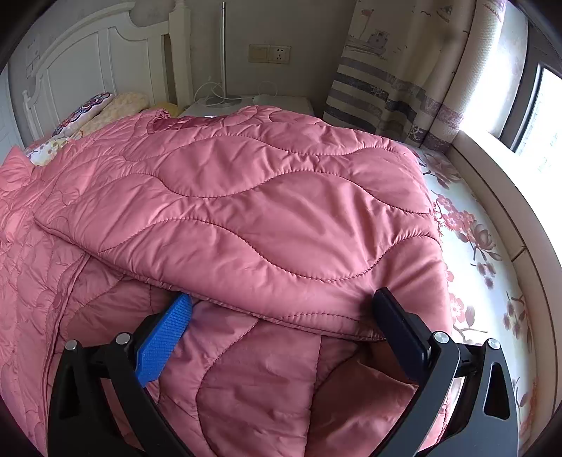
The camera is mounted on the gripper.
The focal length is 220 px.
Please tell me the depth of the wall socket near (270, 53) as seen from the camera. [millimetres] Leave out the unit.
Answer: 685
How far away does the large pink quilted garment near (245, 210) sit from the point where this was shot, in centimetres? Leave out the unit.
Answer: 12.0
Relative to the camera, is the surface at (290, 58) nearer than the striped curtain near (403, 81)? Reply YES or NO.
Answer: NO.
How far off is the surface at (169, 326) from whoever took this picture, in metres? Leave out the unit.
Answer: 0.080
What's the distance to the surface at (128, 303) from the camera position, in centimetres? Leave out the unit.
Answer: 9.6
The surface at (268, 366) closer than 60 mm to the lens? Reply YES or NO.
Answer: NO.
